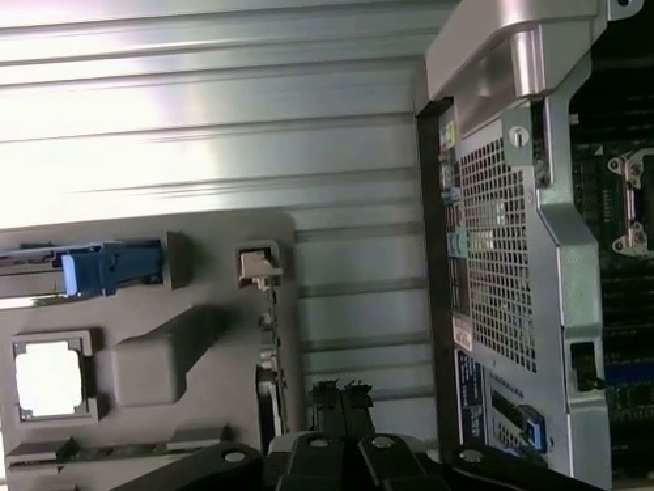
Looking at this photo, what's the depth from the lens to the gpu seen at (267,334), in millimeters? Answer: 293 millimeters
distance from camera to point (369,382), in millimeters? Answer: 372 millimeters
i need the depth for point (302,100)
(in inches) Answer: 14.4 inches
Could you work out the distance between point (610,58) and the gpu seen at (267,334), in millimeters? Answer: 287 millimeters
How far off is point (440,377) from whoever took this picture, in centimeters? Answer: 35.9 centimeters
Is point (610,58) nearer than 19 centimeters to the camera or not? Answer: no
